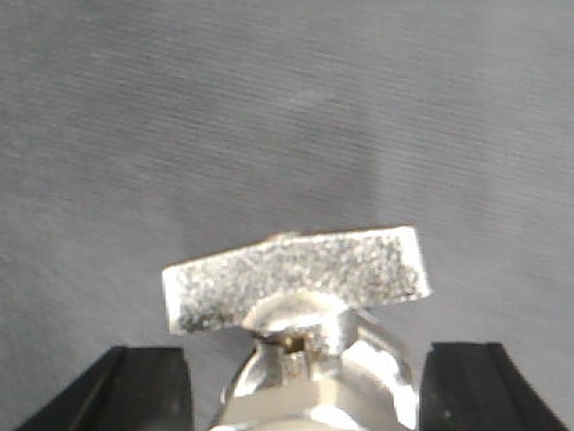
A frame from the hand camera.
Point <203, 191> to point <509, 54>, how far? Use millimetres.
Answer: 82 mm
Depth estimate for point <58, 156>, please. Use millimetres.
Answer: 166 mm
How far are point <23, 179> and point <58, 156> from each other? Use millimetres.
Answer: 11 mm
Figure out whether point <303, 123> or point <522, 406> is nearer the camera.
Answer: point <522, 406>
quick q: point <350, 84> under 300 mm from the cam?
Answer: yes
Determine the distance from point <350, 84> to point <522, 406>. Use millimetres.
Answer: 95 mm
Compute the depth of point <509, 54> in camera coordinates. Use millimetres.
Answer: 157 mm
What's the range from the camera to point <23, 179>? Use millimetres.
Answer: 168 mm
